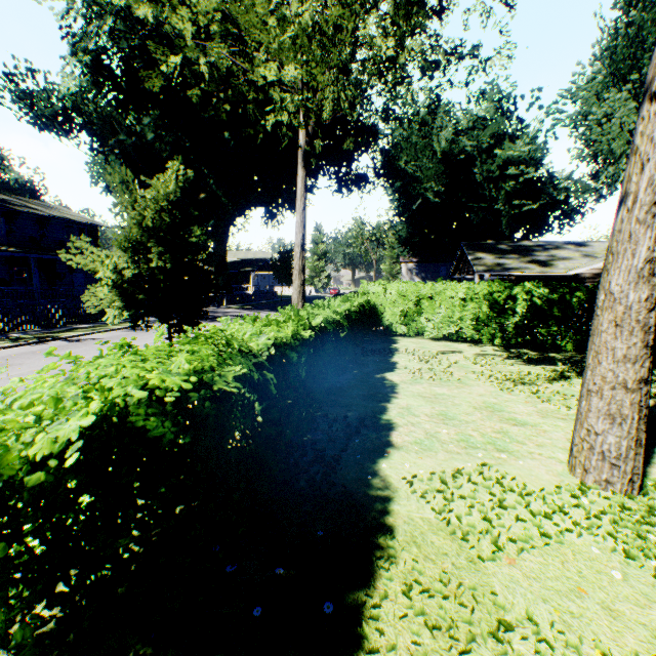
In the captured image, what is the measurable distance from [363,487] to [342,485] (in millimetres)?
292

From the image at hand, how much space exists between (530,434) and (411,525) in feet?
12.7

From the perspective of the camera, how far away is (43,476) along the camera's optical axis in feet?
5.06

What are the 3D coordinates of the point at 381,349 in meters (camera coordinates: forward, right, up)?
(14.45, 2.37, -0.93)

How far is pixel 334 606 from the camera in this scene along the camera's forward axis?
9.66 ft

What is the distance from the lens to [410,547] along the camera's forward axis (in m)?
3.61

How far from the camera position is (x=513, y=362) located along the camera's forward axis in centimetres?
1239

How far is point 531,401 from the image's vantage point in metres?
8.25

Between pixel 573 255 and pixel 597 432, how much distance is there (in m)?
19.0

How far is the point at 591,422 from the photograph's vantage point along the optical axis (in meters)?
4.75

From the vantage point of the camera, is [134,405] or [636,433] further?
[636,433]

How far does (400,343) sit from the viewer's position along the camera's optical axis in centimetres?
1574

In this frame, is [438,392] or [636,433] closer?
[636,433]

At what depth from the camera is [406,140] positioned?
1615 inches

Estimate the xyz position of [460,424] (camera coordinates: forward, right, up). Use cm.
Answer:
(679, 275, -201)

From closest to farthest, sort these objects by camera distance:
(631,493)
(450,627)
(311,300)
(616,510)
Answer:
(450,627)
(616,510)
(631,493)
(311,300)

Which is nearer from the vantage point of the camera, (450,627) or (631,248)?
(450,627)

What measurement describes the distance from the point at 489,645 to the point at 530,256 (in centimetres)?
2127

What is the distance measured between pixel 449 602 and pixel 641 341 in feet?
13.3

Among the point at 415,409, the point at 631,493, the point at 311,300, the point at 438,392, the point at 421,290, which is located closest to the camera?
the point at 631,493

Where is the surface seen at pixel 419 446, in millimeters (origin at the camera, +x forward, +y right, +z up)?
(5863, 1640, -2116)

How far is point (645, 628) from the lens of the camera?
9.18 feet

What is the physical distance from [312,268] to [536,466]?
72124mm
